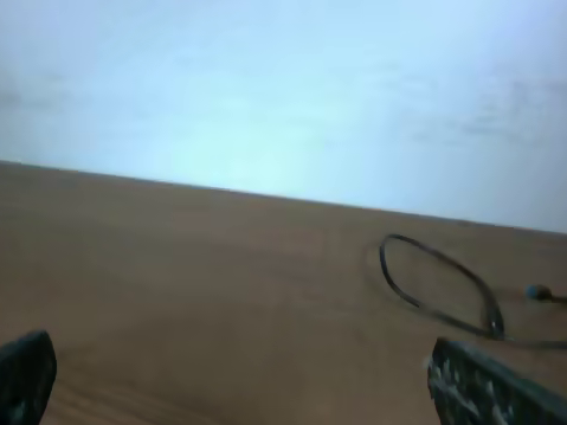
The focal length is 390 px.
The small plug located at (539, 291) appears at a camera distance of 17.6 inches.
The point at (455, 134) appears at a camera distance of 20.9 inches.
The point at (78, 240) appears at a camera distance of 19.2 inches.
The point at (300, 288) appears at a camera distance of 17.0 inches.
